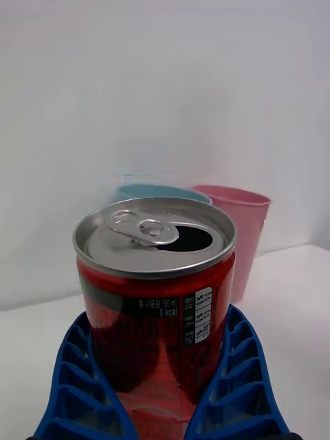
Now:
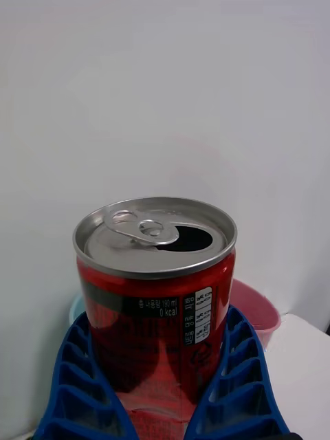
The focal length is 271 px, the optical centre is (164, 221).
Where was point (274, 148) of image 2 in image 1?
[264, 78]
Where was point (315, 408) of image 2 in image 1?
[319, 293]
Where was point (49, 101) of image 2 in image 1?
[92, 48]
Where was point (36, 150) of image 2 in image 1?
[88, 80]
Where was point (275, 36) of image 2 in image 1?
out of view
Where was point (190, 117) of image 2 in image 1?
[186, 55]
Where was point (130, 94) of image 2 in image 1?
[141, 40]
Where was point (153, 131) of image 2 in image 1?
[160, 66]
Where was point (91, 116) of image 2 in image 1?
[118, 57]
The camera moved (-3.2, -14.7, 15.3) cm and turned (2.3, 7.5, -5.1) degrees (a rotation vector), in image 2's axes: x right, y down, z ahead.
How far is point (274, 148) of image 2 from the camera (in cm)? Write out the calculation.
Same point in image 1: (264, 78)
Lens distortion: small
With the camera's turn undone = (264, 78) rotated by (-2.3, -7.5, 5.1) degrees = (235, 104)
Shift in y = 104 − 148 = -44 px
Pixels from centre = 104 − 221 = -117 px
Depth = (focal length × move down − pixels from centre × move ahead) ÷ shift = (271 × (-14.7) − (-117) × 15.3) ÷ (-44) = (-3983.7 − (-1790.1)) ÷ (-44) = -2193.6 ÷ (-44) = 49.9 cm
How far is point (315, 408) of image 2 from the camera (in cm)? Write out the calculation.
Same point in image 1: (319, 293)
Lens distortion: small
With the camera's turn undone = (319, 293) rotated by (-2.3, -7.5, 5.1) degrees = (270, 311)
Shift in y = 311 − 408 = -97 px
Pixels from centre = 311 − 221 = 90 px
Depth = (focal length × move down − pixels from centre × move ahead) ÷ shift = (271 × (-14.7) − 90 × 15.3) ÷ (-97) = (-3983.7 − 1377) ÷ (-97) = -5360.7 ÷ (-97) = 55.3 cm
